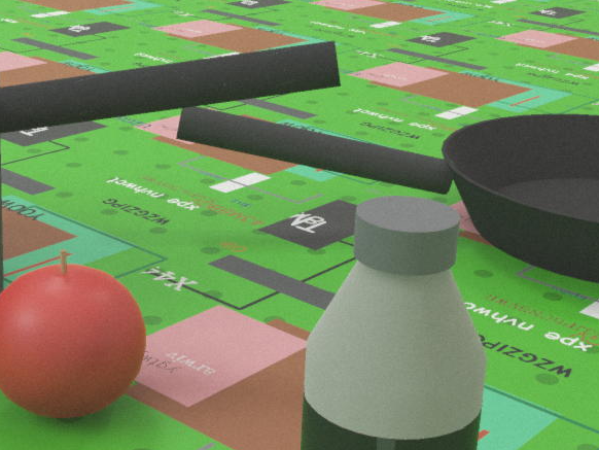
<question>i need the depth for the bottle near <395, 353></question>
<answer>Estimated at 31.7 centimeters.</answer>
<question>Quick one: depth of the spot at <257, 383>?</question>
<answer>That's 52.3 centimeters.</answer>
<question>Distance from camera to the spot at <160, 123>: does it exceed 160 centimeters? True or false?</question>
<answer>False</answer>
